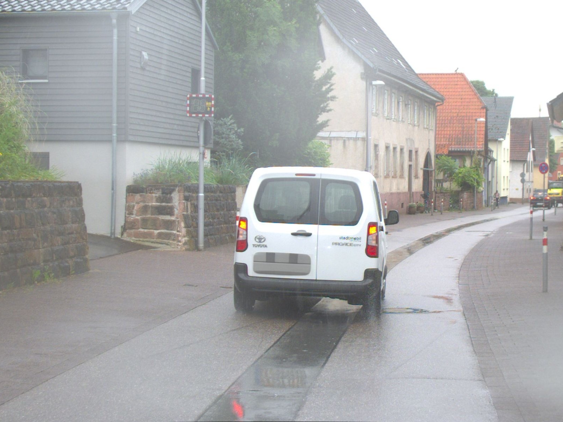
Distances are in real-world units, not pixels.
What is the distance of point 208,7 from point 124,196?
714 centimetres

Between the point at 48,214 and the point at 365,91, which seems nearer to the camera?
the point at 48,214

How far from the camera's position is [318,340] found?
45.1 feet

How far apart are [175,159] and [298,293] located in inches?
567

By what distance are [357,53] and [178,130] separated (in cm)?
2809

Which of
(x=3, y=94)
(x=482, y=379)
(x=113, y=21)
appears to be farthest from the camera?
(x=113, y=21)

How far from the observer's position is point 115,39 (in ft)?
86.9

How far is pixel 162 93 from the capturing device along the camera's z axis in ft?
91.8

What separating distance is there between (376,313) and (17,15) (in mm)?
15789

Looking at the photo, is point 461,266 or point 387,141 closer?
point 461,266

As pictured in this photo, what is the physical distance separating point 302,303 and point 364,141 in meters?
42.3

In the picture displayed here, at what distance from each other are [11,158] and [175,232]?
352 inches

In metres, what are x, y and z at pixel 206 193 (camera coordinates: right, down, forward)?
(-1.68, -0.38, 26.81)

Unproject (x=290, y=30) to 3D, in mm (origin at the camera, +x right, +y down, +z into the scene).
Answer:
(247, -5163, 34725)

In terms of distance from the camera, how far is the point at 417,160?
216ft

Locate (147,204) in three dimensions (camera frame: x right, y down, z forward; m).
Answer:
(-2.94, -0.15, 26.46)

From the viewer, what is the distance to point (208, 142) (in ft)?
104

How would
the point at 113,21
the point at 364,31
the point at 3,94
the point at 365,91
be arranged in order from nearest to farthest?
the point at 3,94 → the point at 113,21 → the point at 365,91 → the point at 364,31

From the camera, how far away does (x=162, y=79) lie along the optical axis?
27858 millimetres

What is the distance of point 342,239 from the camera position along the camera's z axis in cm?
1373

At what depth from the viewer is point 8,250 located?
15.7m

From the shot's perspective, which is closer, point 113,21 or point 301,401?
point 301,401

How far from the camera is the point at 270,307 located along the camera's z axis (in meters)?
13.8
